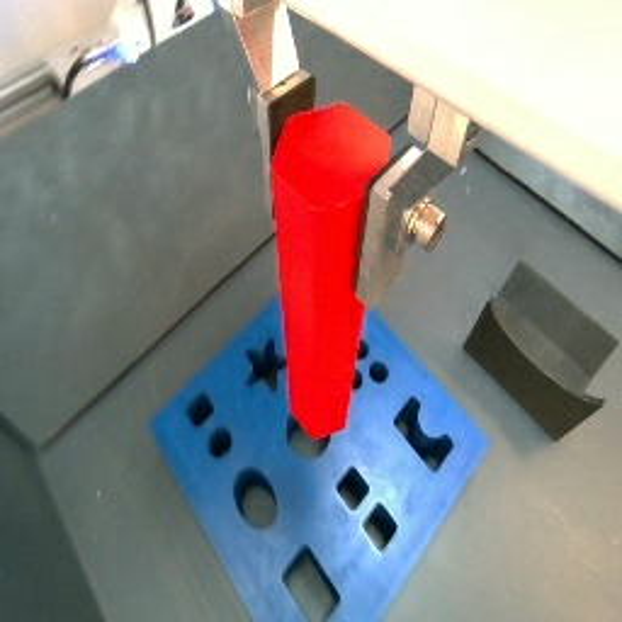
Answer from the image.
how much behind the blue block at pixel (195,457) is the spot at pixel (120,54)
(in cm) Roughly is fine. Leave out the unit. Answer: 19
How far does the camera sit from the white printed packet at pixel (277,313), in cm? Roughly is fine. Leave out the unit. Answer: Not in the image.
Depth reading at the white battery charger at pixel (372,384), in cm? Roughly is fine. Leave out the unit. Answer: Not found.
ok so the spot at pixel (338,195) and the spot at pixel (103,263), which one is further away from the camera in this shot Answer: spot at pixel (103,263)
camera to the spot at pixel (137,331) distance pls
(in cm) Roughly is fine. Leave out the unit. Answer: 43
